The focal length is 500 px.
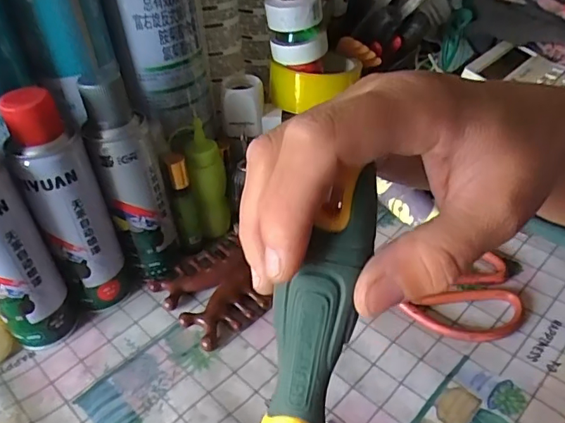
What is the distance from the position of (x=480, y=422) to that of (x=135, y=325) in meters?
0.274

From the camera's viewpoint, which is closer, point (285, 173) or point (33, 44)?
point (285, 173)

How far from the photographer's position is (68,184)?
0.358 m

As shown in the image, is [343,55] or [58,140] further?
[343,55]

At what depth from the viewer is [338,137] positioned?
5.46 inches

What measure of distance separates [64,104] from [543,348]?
1.357ft

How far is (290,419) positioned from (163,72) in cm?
32.8

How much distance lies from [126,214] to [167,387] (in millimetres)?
140

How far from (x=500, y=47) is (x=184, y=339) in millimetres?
473

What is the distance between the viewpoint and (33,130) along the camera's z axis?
335 millimetres

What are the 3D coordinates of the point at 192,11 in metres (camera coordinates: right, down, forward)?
(-0.076, -0.169, 0.423)

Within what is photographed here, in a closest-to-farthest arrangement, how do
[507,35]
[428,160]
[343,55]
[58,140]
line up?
[428,160] → [58,140] → [343,55] → [507,35]

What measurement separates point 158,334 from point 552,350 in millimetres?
307

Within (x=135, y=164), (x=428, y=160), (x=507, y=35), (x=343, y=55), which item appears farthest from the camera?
(x=507, y=35)

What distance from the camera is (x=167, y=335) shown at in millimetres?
413

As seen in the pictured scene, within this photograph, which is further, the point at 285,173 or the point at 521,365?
the point at 521,365

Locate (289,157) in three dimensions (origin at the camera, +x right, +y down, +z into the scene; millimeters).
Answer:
(2, -15, 140)

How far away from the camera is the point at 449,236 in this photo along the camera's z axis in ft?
0.512

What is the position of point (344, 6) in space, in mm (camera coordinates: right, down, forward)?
(60, -201, 490)

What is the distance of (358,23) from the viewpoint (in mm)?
505

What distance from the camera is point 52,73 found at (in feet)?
1.242

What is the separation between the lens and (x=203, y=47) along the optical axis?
46.5 cm

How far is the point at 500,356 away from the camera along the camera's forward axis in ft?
1.233
